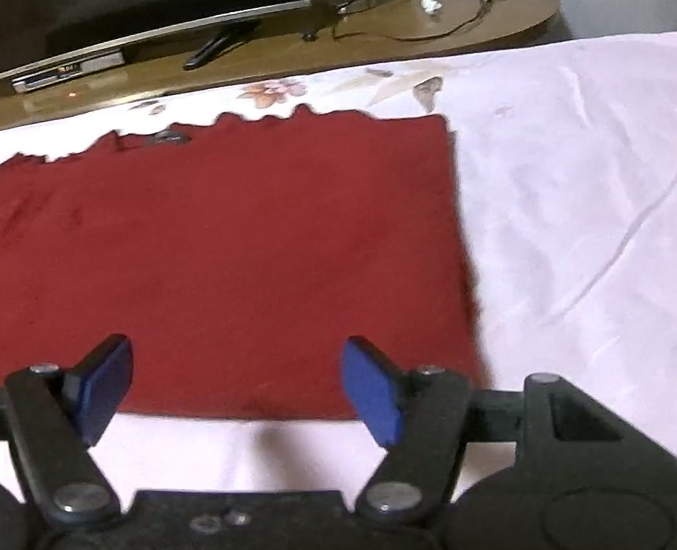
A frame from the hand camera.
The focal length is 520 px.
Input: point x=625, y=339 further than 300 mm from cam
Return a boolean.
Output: false
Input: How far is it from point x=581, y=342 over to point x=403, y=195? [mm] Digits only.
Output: 137
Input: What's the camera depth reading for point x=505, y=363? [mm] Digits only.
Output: 214
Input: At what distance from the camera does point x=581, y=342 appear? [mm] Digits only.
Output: 215
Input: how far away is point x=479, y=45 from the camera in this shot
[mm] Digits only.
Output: 765
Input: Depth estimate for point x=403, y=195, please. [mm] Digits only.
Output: 303
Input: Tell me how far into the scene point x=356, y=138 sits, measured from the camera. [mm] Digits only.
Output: 361
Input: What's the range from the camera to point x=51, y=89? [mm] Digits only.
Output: 915
